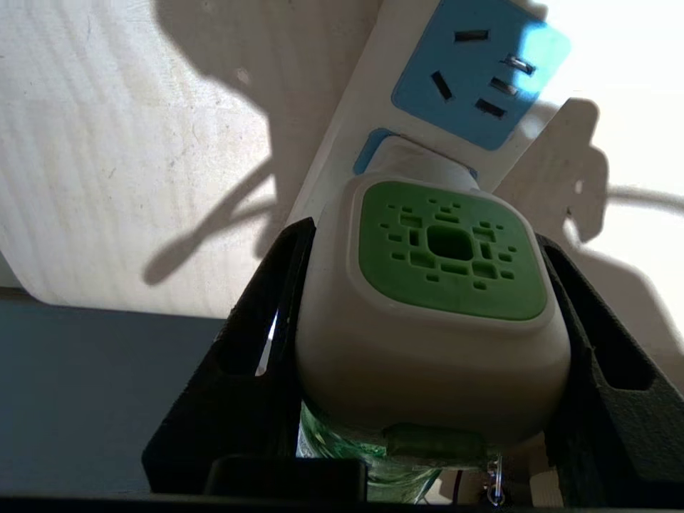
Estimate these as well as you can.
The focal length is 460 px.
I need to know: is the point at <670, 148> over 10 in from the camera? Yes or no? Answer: No
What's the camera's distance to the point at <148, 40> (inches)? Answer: Approx. 6.6 in
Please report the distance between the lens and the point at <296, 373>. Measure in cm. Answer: Approx. 8.4 cm
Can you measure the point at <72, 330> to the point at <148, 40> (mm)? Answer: Approx. 1253 mm
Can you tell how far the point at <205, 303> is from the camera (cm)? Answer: Approx. 25.0 cm
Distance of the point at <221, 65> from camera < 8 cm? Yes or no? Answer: No
